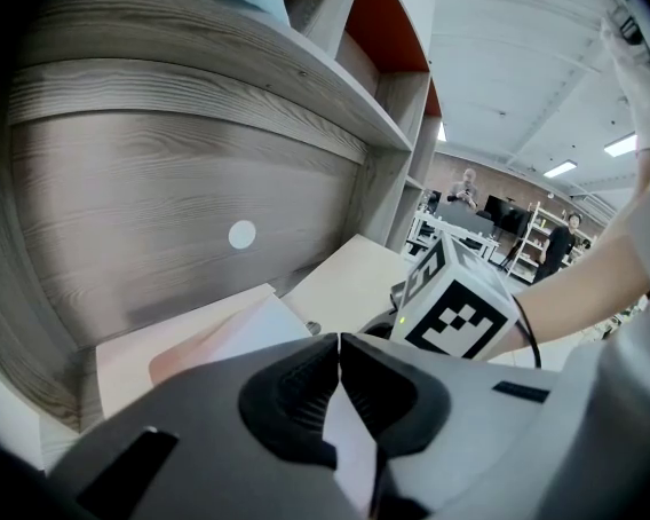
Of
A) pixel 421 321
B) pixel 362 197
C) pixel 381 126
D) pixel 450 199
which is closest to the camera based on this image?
pixel 421 321

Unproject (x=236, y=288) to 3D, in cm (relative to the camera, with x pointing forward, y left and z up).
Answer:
(31.4, 17.0, -5.5)

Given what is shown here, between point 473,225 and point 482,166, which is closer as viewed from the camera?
point 473,225

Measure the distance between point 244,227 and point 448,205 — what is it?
256.0 centimetres

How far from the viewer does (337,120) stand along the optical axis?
10.07 inches

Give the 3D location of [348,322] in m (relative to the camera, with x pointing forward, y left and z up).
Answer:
(0.286, -0.039, -0.108)

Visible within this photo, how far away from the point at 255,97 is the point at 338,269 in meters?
0.331

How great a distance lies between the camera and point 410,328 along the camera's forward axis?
0.322 feet

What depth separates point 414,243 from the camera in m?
1.238

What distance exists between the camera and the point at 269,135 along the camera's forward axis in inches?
8.78

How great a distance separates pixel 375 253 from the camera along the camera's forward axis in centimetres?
40.8

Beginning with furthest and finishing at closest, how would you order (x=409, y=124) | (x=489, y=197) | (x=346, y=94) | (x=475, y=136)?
(x=489, y=197) → (x=475, y=136) → (x=409, y=124) → (x=346, y=94)

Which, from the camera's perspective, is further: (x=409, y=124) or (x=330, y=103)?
(x=409, y=124)

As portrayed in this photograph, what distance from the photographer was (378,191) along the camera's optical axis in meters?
0.405

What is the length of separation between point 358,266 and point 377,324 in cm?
18.6

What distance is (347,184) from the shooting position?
0.425 m

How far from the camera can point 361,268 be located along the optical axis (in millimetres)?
372

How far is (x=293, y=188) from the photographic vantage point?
310 mm

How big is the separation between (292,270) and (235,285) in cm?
14.3

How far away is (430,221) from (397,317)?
2.505 m

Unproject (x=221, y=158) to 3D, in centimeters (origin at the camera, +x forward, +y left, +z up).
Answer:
(19.5, 14.3, 13.4)

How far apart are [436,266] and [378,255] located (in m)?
0.303

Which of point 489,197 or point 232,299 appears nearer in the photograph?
point 232,299
